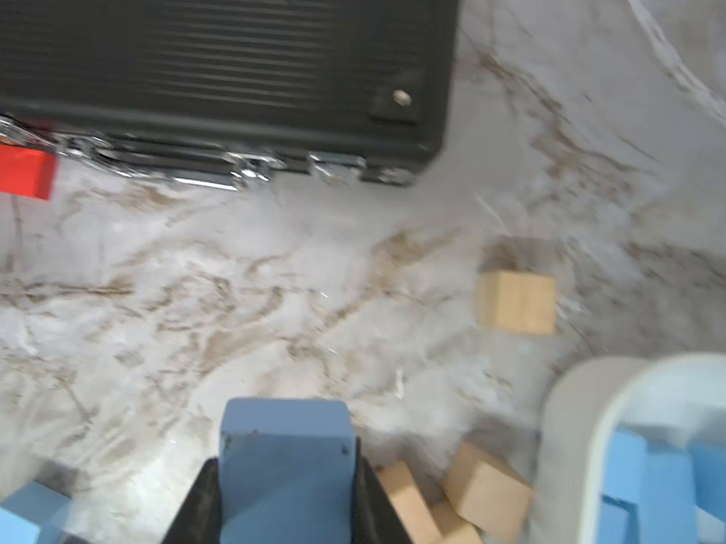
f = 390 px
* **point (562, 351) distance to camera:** 26.0 centimeters
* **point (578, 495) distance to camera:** 19.3 centimeters
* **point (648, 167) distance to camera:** 26.9 centimeters
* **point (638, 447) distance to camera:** 22.7 centimeters
